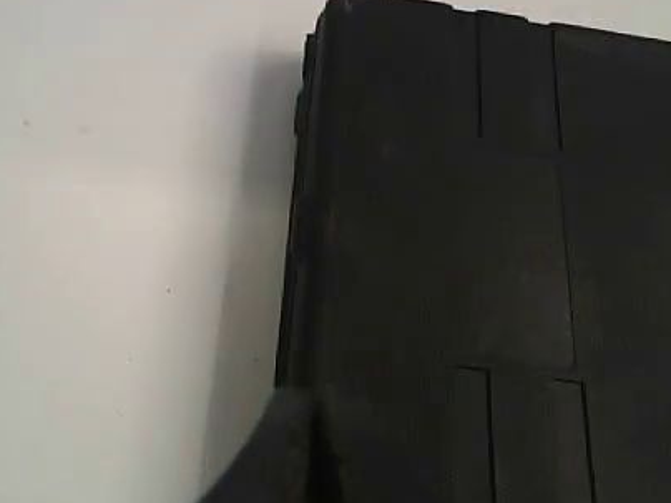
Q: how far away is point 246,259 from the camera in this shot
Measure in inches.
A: Looks like 15.1in.
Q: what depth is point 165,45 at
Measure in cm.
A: Estimated at 42.7cm.
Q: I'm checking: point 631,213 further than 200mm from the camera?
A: Yes
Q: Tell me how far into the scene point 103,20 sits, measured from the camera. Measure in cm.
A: I'd estimate 42.6cm.
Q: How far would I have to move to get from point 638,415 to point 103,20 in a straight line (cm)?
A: My estimate is 31.9cm.
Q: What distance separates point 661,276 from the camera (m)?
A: Maybe 0.353m.
